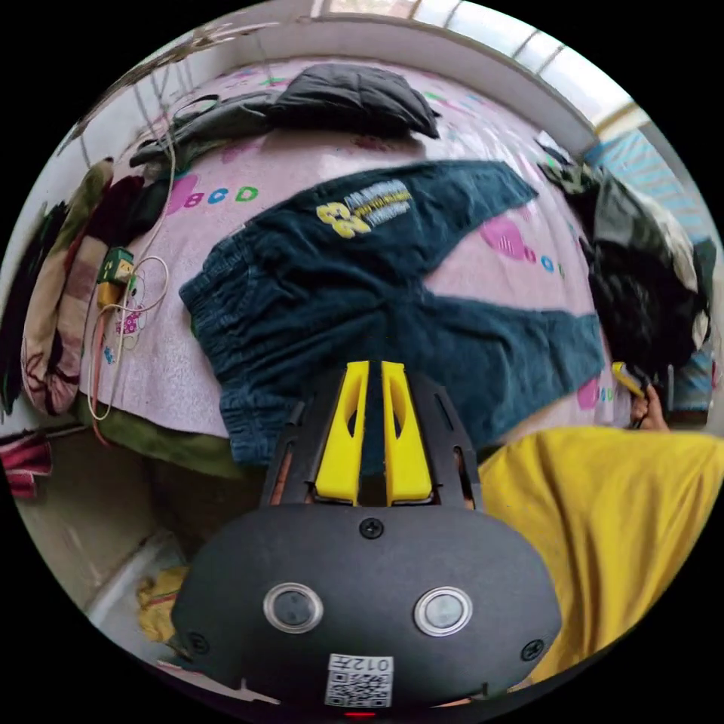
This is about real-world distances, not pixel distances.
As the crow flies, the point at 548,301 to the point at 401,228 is 13.2 inches.
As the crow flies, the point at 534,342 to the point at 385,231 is 11.8 inches.
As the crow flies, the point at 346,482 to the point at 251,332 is 8.3 inches.
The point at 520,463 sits 9.9 inches from the camera.
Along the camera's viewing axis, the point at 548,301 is 12.8 inches out.
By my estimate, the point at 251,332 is 8.6 inches from the camera.
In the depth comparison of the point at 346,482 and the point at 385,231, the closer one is the point at 346,482.
